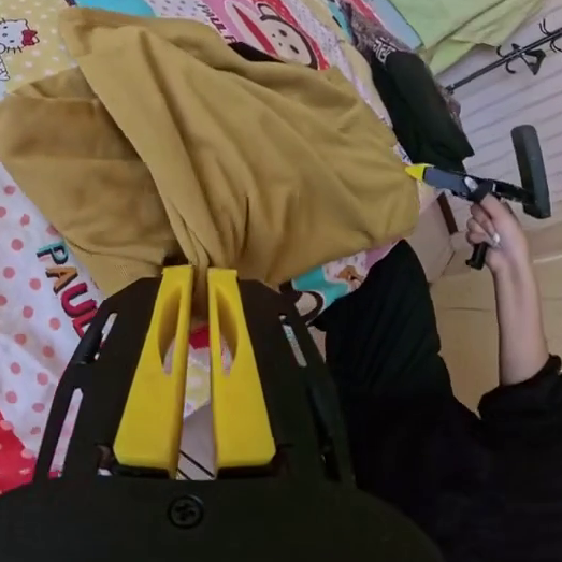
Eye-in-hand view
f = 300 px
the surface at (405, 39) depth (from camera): 153.2 centimeters
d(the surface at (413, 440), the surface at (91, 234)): 45.8 centimeters
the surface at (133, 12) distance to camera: 26.4 centimeters
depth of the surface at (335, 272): 36.6 centimeters
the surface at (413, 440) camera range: 38.7 centimeters
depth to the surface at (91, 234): 16.8 centimeters
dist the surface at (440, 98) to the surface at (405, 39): 138.6 centimeters
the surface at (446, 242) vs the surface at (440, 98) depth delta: 183.6 centimeters
